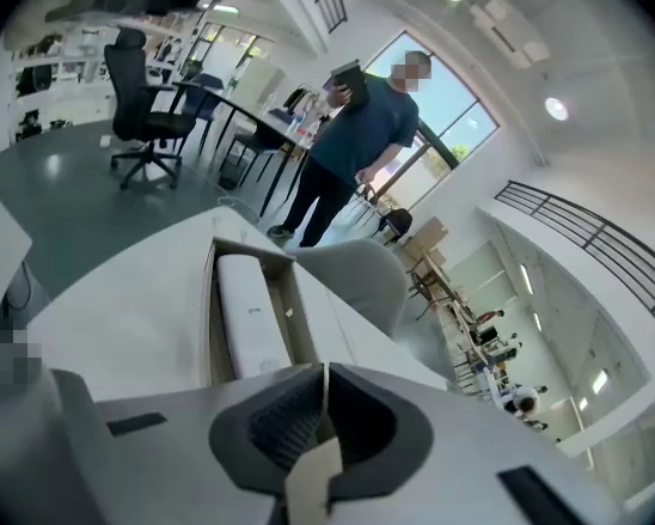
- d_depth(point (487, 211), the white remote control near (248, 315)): 3.4 m
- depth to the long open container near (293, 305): 0.2 m
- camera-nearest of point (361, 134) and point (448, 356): point (361, 134)
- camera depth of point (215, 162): 1.7 m
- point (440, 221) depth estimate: 4.3 m
